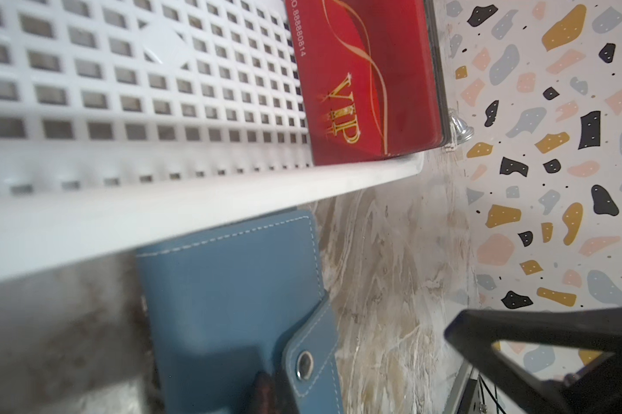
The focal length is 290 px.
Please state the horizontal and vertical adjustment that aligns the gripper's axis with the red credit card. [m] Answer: Right 0.041 m, then up 0.108 m
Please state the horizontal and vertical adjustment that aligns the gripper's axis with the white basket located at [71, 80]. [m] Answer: Left 0.049 m, then up 0.085 m
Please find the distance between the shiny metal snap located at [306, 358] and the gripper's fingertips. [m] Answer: Roughly 0.023 m
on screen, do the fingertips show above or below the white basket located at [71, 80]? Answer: Below
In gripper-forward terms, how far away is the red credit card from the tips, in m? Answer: Roughly 0.091 m
